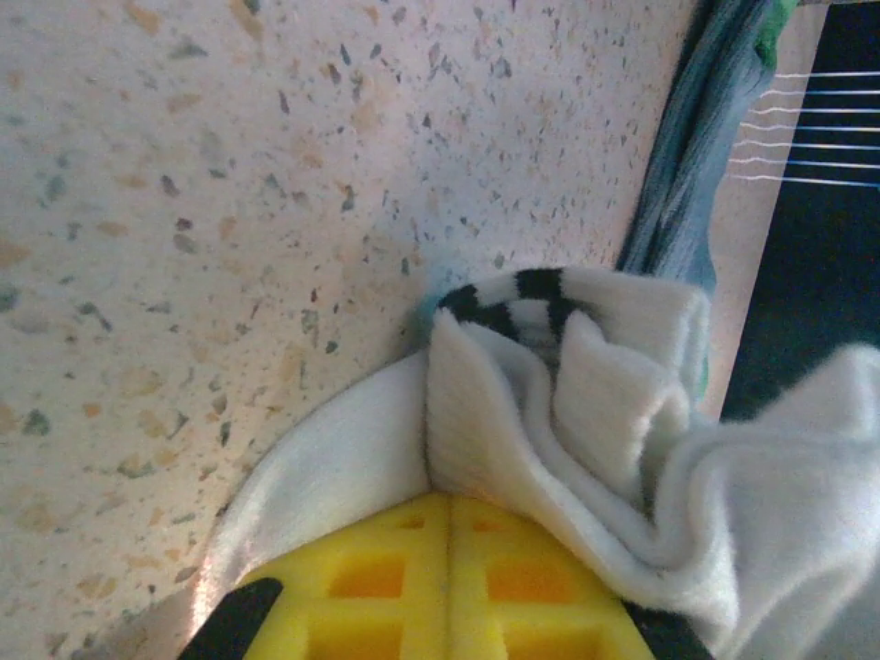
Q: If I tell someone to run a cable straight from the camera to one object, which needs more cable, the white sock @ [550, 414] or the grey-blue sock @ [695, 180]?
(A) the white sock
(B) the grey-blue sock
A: (B)
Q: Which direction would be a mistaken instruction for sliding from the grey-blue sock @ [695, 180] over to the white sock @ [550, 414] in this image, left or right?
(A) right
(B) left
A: (A)
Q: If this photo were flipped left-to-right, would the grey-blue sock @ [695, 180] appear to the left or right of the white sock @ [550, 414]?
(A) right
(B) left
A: (B)
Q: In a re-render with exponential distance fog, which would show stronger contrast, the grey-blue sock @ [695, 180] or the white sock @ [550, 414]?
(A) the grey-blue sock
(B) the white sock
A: (B)
